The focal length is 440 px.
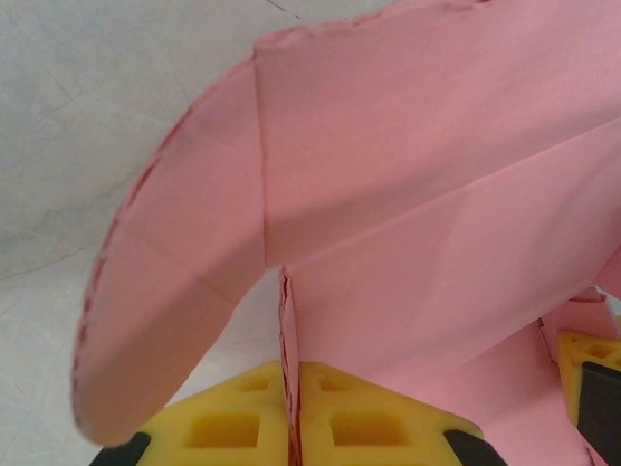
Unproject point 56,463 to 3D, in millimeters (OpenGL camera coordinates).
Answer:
(-93, -84, -157)

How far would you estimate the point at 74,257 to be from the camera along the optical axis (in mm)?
164

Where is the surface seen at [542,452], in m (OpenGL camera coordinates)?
(0.110, -0.104, -0.216)

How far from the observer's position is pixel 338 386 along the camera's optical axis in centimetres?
8.0

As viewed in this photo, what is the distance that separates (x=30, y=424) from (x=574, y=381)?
21.4cm

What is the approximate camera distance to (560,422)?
217 mm

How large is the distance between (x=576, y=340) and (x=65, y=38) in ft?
0.820

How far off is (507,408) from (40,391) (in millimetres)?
198

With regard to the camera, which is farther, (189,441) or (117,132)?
(117,132)

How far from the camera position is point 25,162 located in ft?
0.527

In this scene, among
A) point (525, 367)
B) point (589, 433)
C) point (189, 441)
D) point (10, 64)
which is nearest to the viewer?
point (189, 441)

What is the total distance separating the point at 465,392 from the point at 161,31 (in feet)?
0.678

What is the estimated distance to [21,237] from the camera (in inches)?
6.24

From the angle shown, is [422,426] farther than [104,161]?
No

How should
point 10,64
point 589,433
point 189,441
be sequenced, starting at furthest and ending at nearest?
point 589,433 > point 10,64 > point 189,441

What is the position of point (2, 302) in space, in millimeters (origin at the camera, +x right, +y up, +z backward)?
(-113, -25, -155)

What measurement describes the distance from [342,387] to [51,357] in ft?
0.429

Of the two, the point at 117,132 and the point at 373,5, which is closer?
the point at 117,132

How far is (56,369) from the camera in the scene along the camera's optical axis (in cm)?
15.9

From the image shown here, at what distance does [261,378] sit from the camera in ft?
0.270

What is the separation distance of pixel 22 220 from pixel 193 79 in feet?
0.288

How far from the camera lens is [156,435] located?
0.063 metres

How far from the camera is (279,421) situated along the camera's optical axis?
67mm
